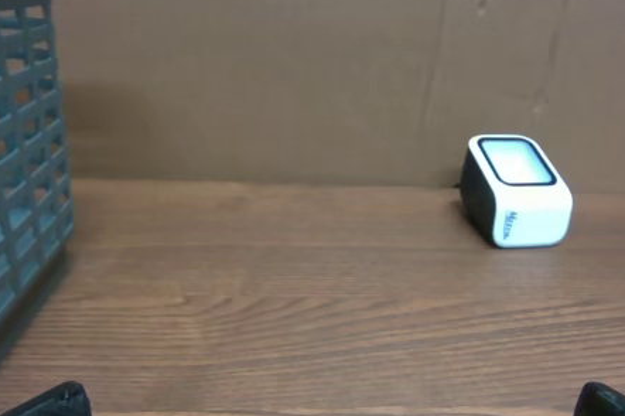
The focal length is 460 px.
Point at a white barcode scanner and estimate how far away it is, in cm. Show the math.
Position in the image: (515, 193)
Edges: (461, 191), (569, 191)
Size in the image = 569 - 461 = 108 px
Actual size: about 11.6 cm
Depth = focal length * actual size / size in the image = 460 * 11.6 / 108 = 49.4 cm
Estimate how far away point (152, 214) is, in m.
0.522
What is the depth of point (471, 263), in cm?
46.5
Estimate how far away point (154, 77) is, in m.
0.555
